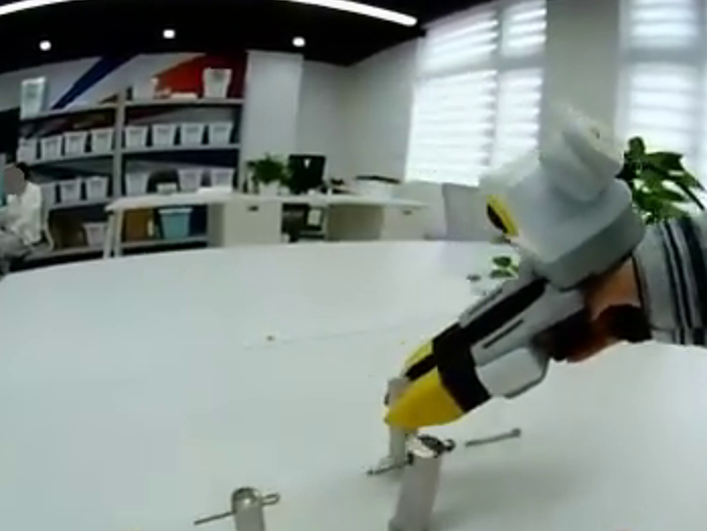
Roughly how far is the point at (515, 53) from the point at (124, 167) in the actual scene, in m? 4.14m.
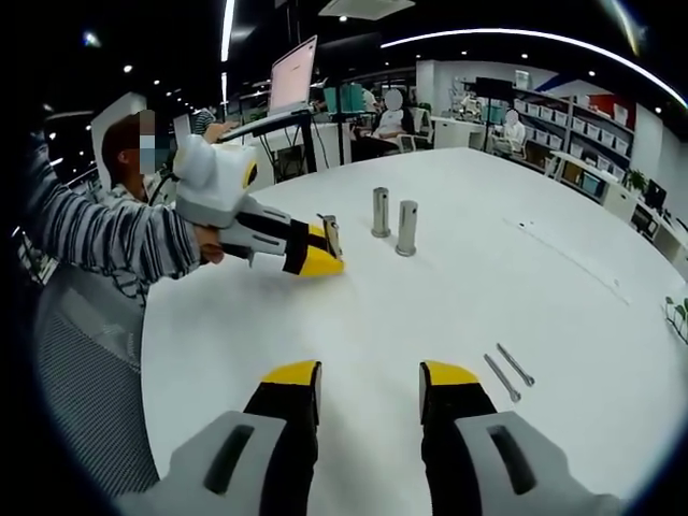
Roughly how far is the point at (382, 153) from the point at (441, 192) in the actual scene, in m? 1.99m.
